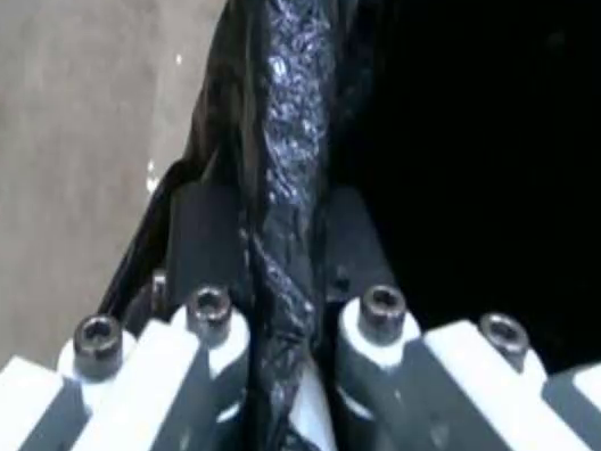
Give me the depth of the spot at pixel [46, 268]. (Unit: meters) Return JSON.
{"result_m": 0.461}
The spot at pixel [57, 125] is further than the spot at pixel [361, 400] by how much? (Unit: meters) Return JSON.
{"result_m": 0.430}
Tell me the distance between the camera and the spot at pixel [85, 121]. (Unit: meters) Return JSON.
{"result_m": 0.543}
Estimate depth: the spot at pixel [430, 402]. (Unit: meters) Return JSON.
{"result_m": 0.084}
